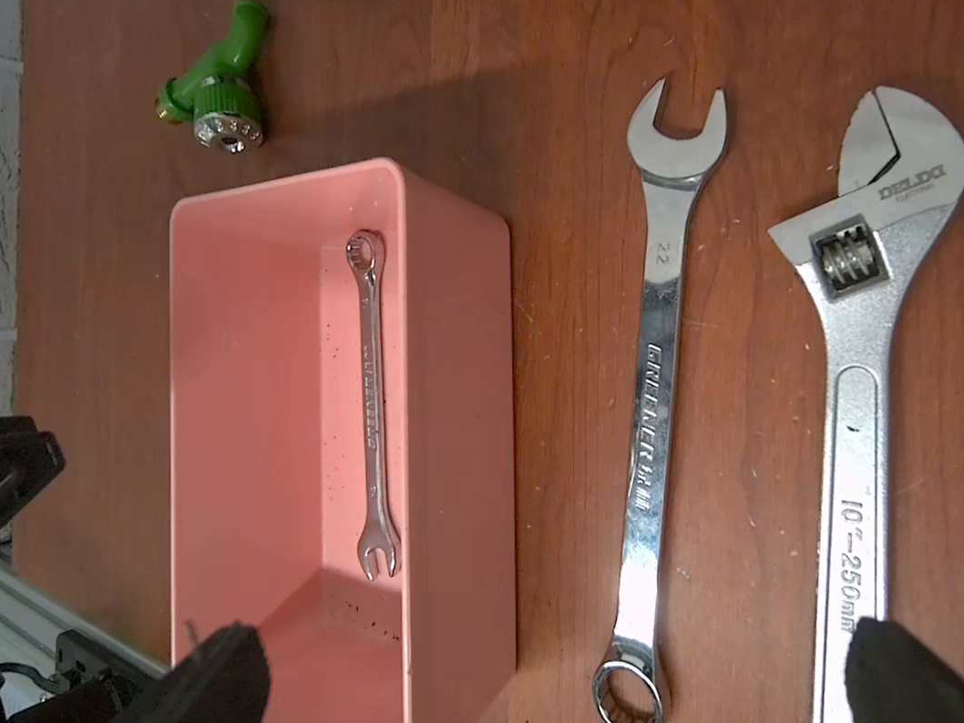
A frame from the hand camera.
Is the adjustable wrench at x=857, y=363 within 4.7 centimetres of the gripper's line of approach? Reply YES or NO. NO
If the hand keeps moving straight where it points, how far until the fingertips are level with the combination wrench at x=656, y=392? Roughly 15.2 centimetres
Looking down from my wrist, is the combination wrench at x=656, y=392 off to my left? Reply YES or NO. NO
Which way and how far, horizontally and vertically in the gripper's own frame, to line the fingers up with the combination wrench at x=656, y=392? Right 3.4 centimetres, down 5.2 centimetres
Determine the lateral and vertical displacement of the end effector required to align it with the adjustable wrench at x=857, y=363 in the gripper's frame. Right 9.9 centimetres, down 2.1 centimetres
